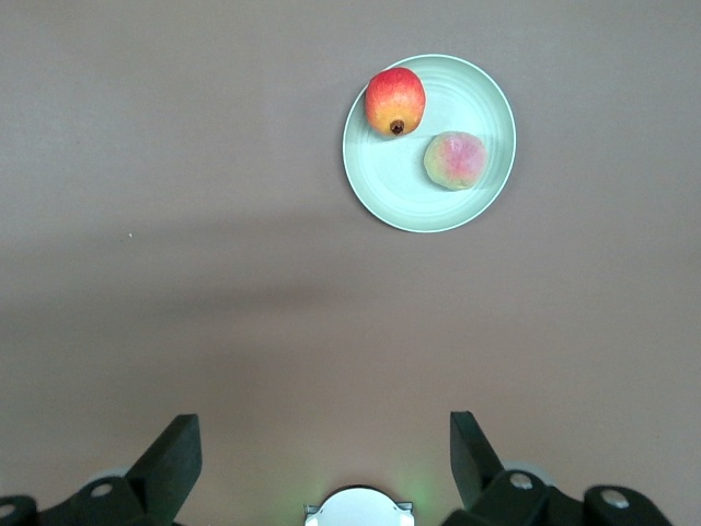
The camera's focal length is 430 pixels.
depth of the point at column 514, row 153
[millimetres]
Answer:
564 millimetres
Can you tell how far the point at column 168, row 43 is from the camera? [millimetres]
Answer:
539 millimetres
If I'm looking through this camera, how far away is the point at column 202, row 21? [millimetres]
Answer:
531 millimetres
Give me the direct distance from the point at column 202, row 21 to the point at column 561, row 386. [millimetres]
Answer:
724 millimetres
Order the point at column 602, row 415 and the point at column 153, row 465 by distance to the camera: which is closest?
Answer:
the point at column 153, row 465
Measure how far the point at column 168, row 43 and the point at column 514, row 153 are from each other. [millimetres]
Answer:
473 millimetres
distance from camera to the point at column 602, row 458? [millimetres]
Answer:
684 millimetres
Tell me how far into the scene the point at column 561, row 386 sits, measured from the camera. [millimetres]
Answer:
652 millimetres
